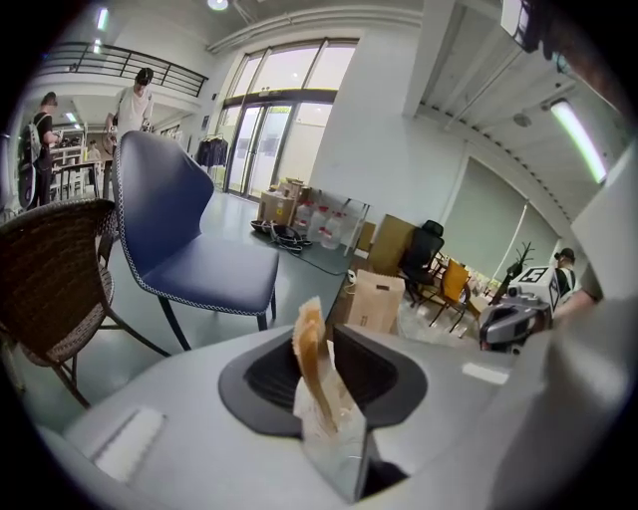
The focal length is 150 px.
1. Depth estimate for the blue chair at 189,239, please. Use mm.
It's roughly 487mm from the lens.
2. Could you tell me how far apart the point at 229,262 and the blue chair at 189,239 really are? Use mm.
It's about 231mm.
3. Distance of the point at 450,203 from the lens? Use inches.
Depth: 75.0in.
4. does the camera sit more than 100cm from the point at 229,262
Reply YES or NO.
NO
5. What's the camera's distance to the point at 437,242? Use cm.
Its depth is about 197.0cm.
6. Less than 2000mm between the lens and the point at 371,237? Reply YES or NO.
NO
